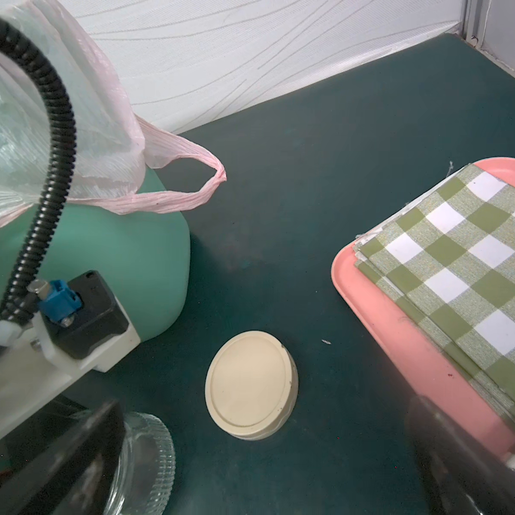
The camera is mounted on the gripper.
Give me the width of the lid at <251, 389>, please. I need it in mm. I'd put it at 81 mm.
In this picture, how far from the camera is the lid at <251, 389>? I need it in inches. Close to 9.6 in.
